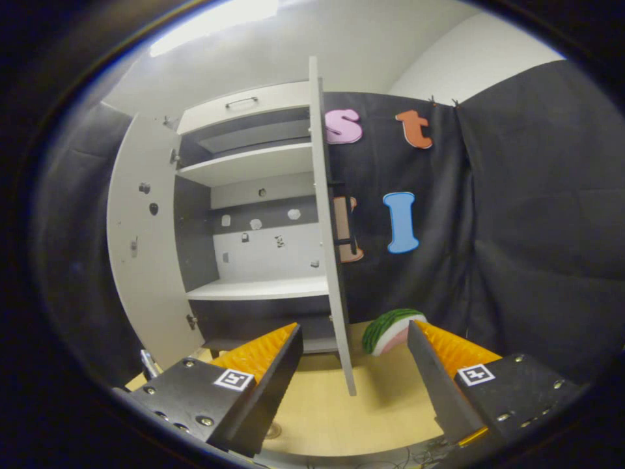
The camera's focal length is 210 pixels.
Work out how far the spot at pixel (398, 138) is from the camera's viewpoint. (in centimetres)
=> 90.1 cm
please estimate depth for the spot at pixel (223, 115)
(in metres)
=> 0.551 m
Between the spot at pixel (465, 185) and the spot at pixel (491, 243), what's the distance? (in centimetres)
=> 39.8 cm
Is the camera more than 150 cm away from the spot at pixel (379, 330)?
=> no
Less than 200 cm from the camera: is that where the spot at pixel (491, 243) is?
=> yes
